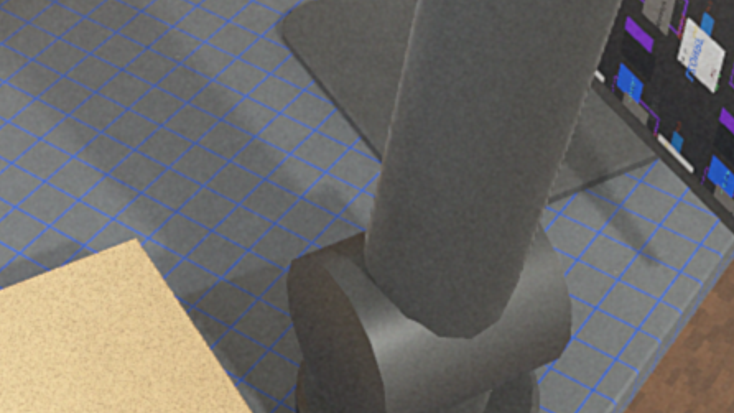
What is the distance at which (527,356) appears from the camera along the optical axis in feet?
2.549

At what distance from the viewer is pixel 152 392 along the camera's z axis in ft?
2.609

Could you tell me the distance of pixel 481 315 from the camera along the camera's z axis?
739 mm

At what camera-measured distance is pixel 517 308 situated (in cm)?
76.3

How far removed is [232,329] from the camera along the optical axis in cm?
90.1

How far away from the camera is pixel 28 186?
38.17 inches

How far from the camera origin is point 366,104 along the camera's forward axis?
1017mm
